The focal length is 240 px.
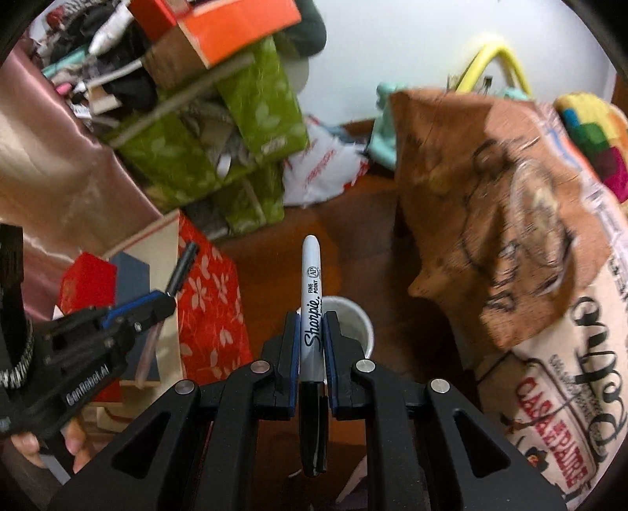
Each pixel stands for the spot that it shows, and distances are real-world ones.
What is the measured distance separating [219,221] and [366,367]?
2.794ft

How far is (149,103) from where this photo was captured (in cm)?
30.8

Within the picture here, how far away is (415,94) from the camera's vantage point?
1.029 ft

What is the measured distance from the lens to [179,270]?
17.1 centimetres

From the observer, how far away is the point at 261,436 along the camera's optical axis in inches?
21.99

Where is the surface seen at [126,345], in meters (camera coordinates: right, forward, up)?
(-0.103, 0.105, -0.049)

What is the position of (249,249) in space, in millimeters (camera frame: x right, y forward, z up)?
(-202, 852, 38)

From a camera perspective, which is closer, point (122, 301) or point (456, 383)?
point (122, 301)

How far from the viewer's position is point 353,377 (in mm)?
73

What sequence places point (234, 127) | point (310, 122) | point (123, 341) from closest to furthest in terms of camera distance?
point (123, 341) < point (234, 127) < point (310, 122)

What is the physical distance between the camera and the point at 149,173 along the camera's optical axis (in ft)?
1.524

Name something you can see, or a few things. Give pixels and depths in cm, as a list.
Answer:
- small white bin [355,320]: 52.6 cm
- grey Sharpie marker [311,276]: 14.1 cm
- brown printed blanket [511,203]: 19.5 cm
- red flowered bag [211,315]: 53.7 cm
- white plastic bag [318,169]: 77.5 cm

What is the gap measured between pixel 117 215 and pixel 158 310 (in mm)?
549

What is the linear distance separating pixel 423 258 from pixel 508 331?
0.209m

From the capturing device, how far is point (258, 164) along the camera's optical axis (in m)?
0.536

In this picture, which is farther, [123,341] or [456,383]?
[456,383]

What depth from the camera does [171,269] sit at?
0.462 metres

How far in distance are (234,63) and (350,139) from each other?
685mm
